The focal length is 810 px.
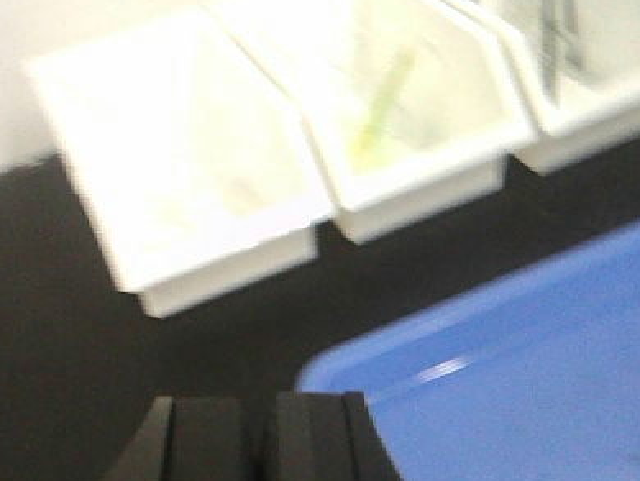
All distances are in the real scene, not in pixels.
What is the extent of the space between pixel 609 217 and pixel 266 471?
0.555 meters

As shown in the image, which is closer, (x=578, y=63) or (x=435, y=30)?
(x=435, y=30)

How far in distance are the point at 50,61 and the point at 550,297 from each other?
0.427m

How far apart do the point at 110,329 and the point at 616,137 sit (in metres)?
0.424

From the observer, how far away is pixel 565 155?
2.146 feet

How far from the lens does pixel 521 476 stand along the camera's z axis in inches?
17.92

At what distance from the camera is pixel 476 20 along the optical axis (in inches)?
24.46

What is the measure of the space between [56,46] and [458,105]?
13.89 inches

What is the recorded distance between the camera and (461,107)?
2.063 ft

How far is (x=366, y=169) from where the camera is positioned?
26.57 inches

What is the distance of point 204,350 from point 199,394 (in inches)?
1.48

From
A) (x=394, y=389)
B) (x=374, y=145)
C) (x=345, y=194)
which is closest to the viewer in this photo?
(x=394, y=389)

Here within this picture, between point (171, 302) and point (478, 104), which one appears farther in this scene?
point (478, 104)

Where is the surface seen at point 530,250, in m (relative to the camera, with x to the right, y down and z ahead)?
(0.150, 0.007, 0.591)

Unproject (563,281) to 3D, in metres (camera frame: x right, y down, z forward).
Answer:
(0.153, 0.026, 0.525)

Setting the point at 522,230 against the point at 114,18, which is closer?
the point at 522,230

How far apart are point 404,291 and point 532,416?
0.128 m

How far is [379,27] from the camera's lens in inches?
27.82

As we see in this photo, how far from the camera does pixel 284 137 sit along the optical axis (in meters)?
0.558

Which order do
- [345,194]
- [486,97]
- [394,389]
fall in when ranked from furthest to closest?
[486,97] → [345,194] → [394,389]

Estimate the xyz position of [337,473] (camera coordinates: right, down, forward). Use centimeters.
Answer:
(0.2, 2.8, 9.7)

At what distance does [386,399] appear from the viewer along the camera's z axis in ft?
1.644

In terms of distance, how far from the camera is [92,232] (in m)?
0.660
